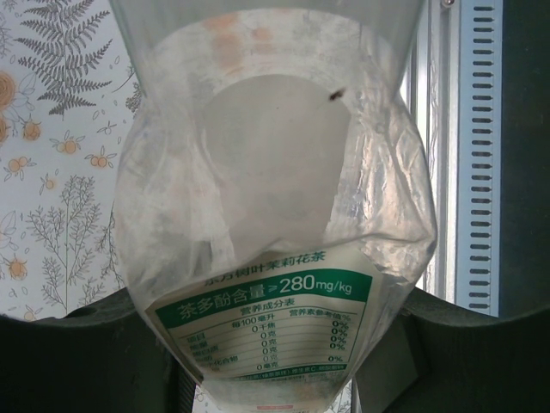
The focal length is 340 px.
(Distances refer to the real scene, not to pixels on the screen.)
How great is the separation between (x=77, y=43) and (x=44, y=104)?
0.233 feet

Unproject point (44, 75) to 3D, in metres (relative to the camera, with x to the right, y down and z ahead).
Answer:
(-0.232, -0.135, 0.340)

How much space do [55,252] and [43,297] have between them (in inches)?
1.81

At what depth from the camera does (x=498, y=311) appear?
1.033 feet

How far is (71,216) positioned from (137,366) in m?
0.315

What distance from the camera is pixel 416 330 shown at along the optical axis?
6.3cm

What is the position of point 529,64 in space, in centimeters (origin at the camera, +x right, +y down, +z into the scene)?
(24.9, -13.8, 32.2)

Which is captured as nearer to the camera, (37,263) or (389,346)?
(389,346)

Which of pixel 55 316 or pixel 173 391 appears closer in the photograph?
pixel 173 391

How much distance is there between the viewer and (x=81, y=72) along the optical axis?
1.112 feet

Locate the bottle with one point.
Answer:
(275, 257)

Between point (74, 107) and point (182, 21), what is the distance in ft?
0.463

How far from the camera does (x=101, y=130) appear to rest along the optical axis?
336 millimetres

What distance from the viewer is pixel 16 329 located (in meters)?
0.042

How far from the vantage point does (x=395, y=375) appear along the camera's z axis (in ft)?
0.245

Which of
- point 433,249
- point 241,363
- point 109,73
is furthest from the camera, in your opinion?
point 109,73

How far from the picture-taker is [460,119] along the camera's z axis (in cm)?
32.3

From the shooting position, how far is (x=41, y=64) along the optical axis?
341 millimetres
